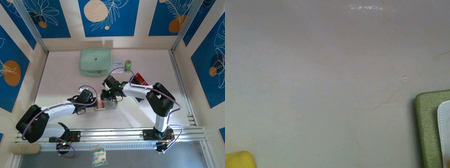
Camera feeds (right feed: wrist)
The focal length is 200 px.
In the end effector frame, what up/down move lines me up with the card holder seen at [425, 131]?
The card holder seen at [425, 131] is 7 millimetres up.
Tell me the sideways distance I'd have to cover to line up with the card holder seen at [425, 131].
Looks like 39 millimetres right.
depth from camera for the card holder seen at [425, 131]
The card holder seen at [425, 131] sits about 101 millimetres away.
